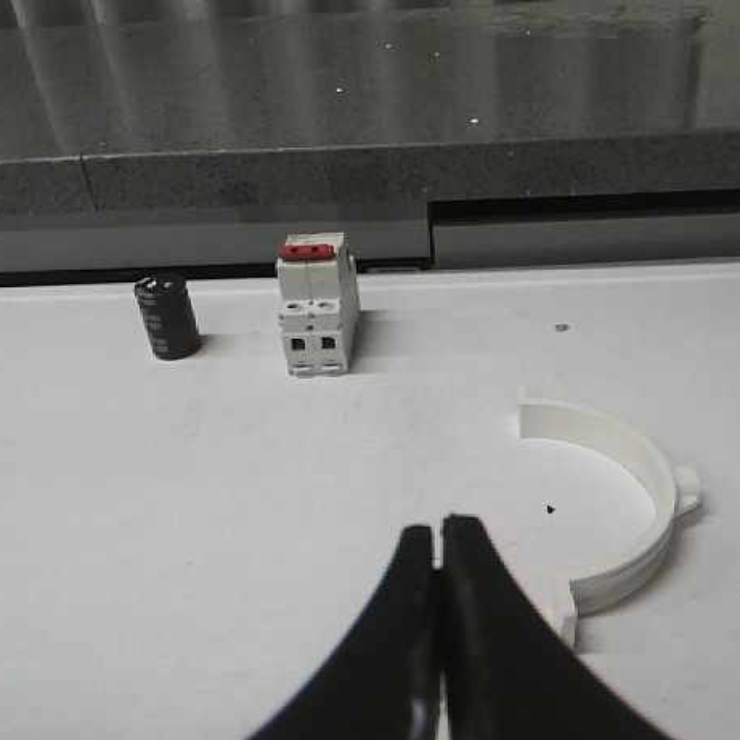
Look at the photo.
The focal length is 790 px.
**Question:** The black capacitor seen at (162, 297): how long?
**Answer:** End to end, the black capacitor seen at (162, 297) spans about 52 mm.

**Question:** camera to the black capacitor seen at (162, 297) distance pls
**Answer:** Along the camera's viewing axis, the black capacitor seen at (162, 297) is 468 mm out.

